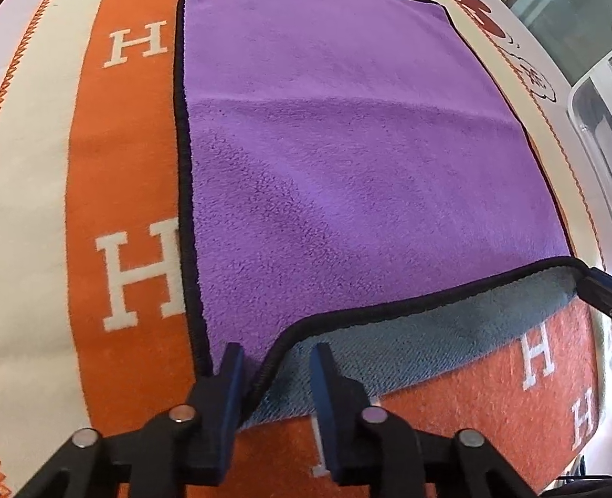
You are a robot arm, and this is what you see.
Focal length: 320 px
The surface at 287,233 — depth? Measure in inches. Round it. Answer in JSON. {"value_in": 6}
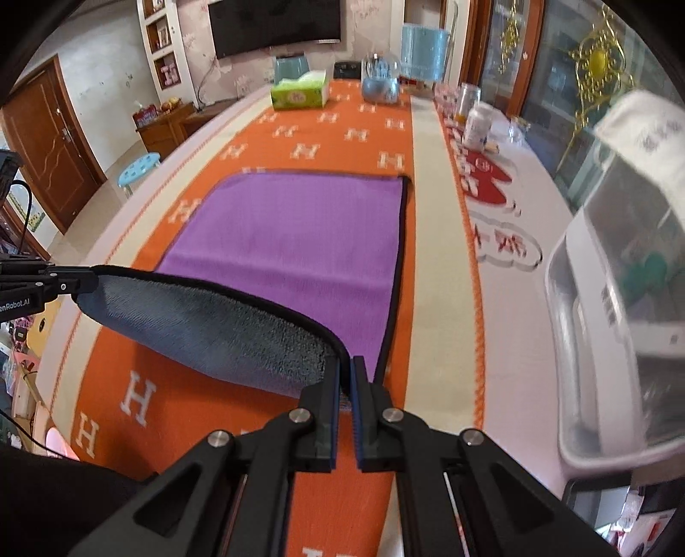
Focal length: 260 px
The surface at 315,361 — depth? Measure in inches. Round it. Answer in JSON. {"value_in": 5}
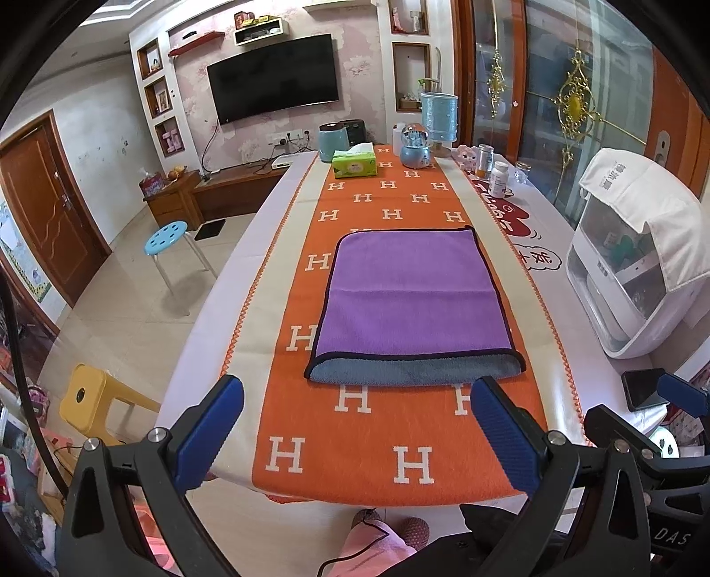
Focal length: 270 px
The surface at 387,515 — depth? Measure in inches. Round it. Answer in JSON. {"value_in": 30}
